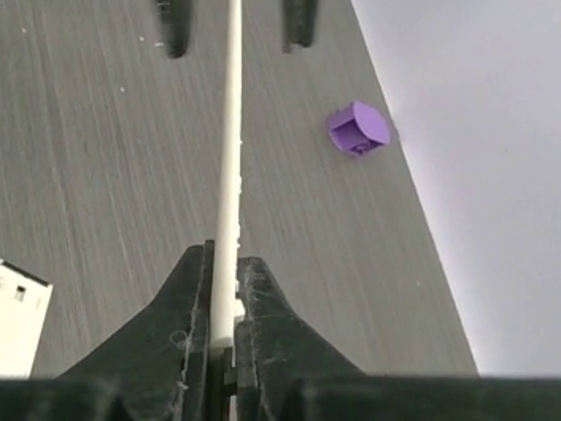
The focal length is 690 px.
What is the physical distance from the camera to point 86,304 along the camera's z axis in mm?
351

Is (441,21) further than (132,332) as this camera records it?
Yes

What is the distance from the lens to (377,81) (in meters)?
0.799

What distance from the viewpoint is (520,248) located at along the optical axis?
728 mm

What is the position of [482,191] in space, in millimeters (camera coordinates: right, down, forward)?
(216, -21, 757)

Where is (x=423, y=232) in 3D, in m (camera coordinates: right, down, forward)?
(0.150, 0.023, 0.739)

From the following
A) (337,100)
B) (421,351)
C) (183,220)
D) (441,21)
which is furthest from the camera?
(441,21)

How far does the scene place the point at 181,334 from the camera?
0.310ft

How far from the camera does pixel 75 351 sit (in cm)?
33.5

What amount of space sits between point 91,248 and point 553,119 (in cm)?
53.2

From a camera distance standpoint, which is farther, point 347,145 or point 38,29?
point 347,145

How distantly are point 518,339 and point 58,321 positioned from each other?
1.740ft

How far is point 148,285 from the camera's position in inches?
15.40

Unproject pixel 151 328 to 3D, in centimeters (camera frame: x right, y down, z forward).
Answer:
(-1.8, 1.6, 9.6)

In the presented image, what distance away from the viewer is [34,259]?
0.335m

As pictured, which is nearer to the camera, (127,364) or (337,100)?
(127,364)

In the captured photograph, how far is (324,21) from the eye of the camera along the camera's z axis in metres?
0.750

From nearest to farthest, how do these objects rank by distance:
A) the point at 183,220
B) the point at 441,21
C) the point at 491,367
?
the point at 183,220 → the point at 491,367 → the point at 441,21

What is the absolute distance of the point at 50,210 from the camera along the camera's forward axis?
0.354 meters

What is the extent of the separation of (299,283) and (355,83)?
1.013ft

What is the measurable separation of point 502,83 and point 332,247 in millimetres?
315

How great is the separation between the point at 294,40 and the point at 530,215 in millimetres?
592

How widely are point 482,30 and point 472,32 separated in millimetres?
11
